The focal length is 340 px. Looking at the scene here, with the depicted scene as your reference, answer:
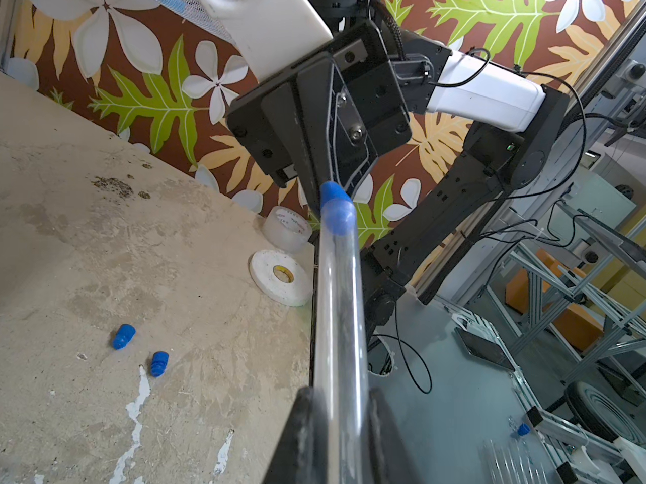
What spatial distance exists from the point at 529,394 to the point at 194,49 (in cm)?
101.7

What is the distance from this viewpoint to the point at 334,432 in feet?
0.254

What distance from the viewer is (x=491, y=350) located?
839 millimetres

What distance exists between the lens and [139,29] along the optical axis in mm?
647

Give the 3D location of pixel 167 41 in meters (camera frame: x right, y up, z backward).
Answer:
(-0.304, 0.369, -0.654)

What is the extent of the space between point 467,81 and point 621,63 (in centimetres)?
55.7

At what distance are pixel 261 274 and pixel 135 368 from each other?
245 millimetres

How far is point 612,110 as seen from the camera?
64.4 cm

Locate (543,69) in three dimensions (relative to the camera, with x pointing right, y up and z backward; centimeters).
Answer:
(44.7, 32.8, -64.3)

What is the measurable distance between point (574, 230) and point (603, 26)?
0.409 metres

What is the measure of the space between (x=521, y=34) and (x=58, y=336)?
2.747ft

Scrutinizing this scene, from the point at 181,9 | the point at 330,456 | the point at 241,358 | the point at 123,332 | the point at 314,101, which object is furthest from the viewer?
the point at 181,9

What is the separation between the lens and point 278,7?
0.546 feet

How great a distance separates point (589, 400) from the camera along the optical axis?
1.321 metres

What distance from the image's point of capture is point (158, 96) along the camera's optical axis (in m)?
0.704

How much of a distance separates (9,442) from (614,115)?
0.971 meters

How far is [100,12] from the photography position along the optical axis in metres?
0.637

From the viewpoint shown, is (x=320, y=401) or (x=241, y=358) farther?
(x=241, y=358)

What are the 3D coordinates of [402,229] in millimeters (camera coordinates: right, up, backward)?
(118, 19, -495)

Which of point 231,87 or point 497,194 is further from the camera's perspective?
point 231,87

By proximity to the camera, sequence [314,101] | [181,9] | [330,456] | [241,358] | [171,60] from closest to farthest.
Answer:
[330,456], [314,101], [241,358], [181,9], [171,60]

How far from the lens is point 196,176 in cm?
78.6
